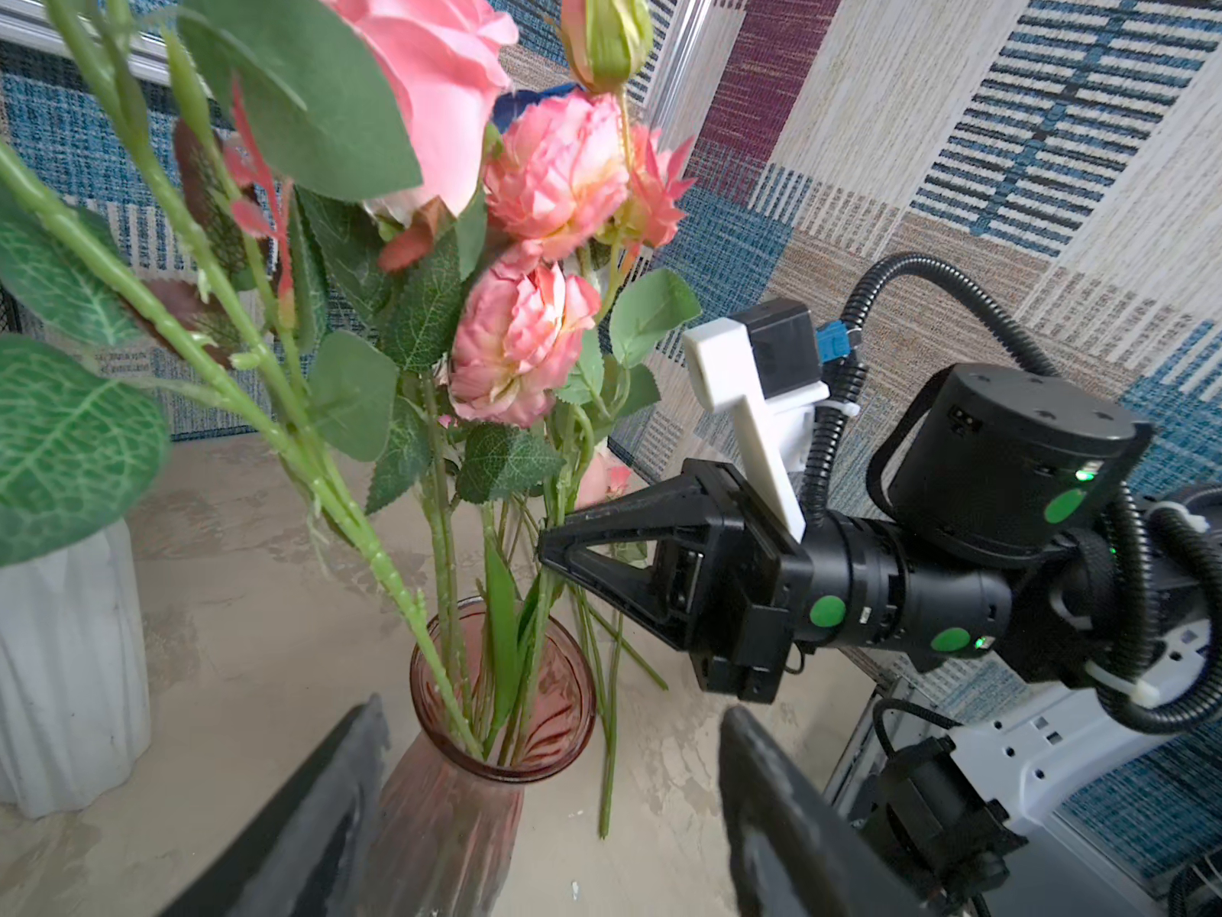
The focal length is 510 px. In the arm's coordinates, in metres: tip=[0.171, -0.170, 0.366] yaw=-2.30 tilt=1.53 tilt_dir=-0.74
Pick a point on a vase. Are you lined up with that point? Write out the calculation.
Vase: pixel (38, 625)
Spot straight below the gripper: below the image
Offset right in the image ≈ -0.205 m
Offset up in the image ≈ 0.126 m
Image right, in the arm's axes = (cos(yaw), sin(yaw)) = (cos(-2.30), sin(-2.30)) = (-0.666, -0.746)
Image up, in the arm's axes = (-sin(yaw), cos(yaw)) = (0.746, -0.666)
Move = offset right · image right + offset up · image up = -0.205 · (-0.666, -0.746) + 0.126 · (0.746, -0.666) = (0.231, 0.069) m
New position = tip + move = (0.171, -0.170) + (0.231, 0.069) = (0.402, -0.101) m
Distance to move = √(0.231² + 0.069²) = 0.241 m
Lined up (within 0.02 m)? 0.241 ≥ 0.02, so no
